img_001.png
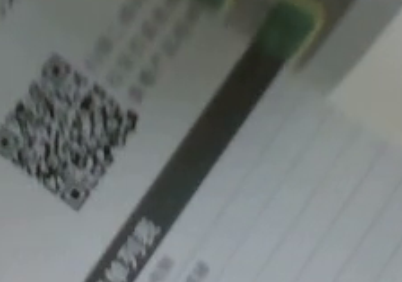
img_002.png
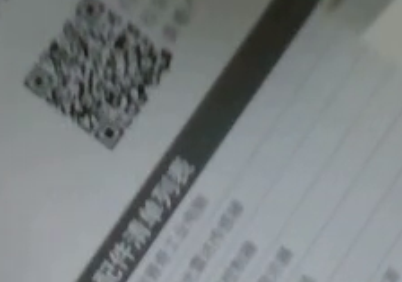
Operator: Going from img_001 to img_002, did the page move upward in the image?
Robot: yes
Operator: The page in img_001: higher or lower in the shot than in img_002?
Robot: lower
